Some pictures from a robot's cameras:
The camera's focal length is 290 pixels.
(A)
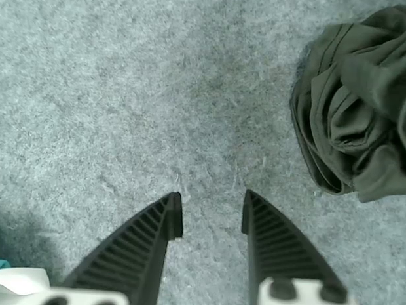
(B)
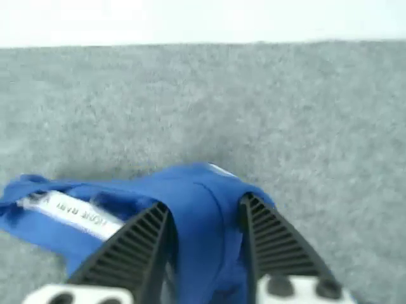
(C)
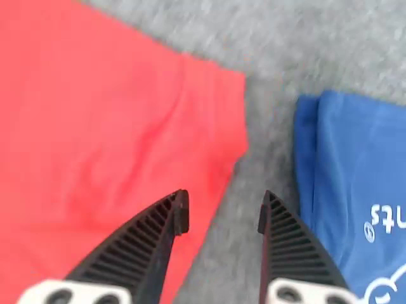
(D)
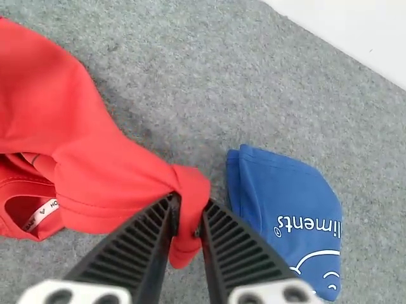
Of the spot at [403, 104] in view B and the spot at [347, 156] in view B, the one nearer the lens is the spot at [347, 156] in view B.
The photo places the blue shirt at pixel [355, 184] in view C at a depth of 21.3 centimetres.
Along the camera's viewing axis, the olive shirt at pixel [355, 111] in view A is 15.9 centimetres out.
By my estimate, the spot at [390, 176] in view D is 46.6 centimetres from the camera.
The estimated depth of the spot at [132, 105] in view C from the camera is 20.2 centimetres.
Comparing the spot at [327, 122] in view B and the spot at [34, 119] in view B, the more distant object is the spot at [327, 122] in view B.
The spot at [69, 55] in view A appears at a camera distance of 24.9 centimetres.
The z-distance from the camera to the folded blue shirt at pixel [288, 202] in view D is 34.4 centimetres.
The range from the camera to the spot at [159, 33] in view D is 37.1 centimetres.
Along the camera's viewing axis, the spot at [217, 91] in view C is 21.4 centimetres out.
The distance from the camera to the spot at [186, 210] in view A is 23.6 centimetres.
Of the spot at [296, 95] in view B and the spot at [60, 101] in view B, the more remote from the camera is the spot at [296, 95] in view B.
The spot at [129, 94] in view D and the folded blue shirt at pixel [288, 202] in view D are 22.8 centimetres apart.
